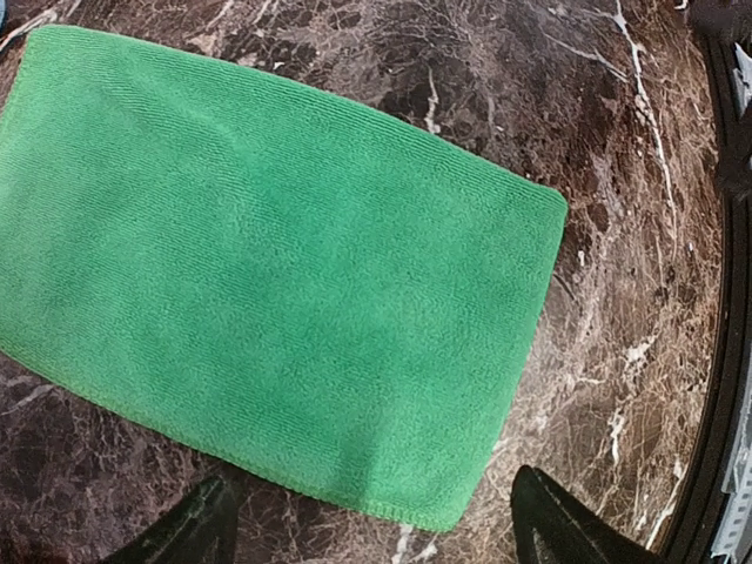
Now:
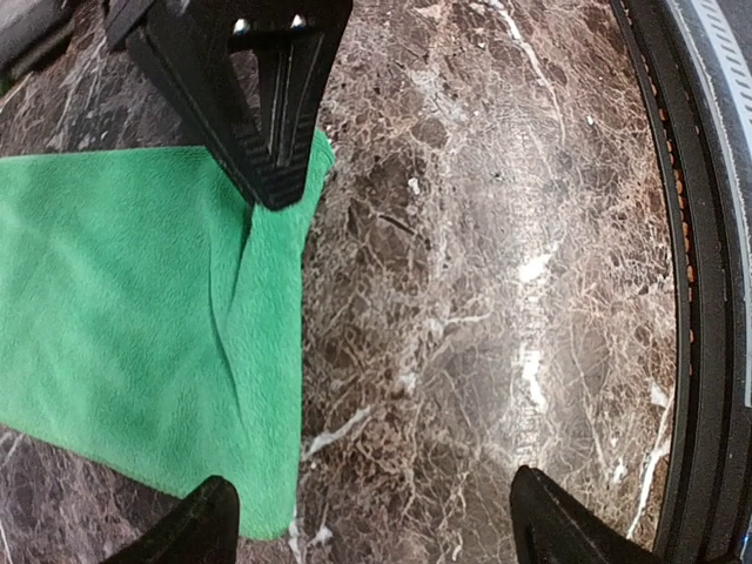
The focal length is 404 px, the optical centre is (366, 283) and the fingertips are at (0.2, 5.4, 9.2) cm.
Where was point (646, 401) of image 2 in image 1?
[671, 471]
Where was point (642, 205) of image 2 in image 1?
[704, 323]
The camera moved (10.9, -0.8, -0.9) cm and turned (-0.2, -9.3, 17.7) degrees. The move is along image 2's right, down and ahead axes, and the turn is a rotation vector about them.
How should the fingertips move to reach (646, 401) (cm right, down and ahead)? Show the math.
In image 1: (671, 471)
Lens distortion: too large to triangulate
Estimated depth ≈ 15.7 cm
Right of the camera ≈ 13.6 cm
Down from the camera ≈ 5.7 cm
From the fingertips = (right, down, depth) - fingertips = (13.6, 5.7, 15.7) - (0.2, 5.4, 9.2) = (13.4, 0.3, 6.5) cm
Between the fingers? no
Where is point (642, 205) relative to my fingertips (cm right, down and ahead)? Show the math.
In image 1: (704, 323)
Lens distortion: too large to triangulate
Estimated depth ≈ 17.0 cm
Right of the camera ≈ 14.1 cm
Down from the camera ≈ -4.0 cm
From the fingertips = (right, down, depth) - fingertips = (14.1, -4.0, 17.0) - (0.2, 5.4, 9.2) = (13.9, -9.4, 7.8) cm
Between the fingers? no
